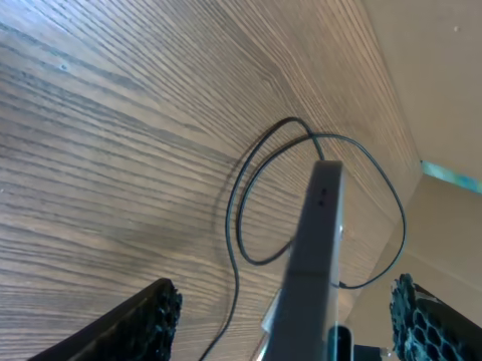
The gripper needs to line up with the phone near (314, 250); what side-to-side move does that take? Right: 5 mm
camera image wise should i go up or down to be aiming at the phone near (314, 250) Up
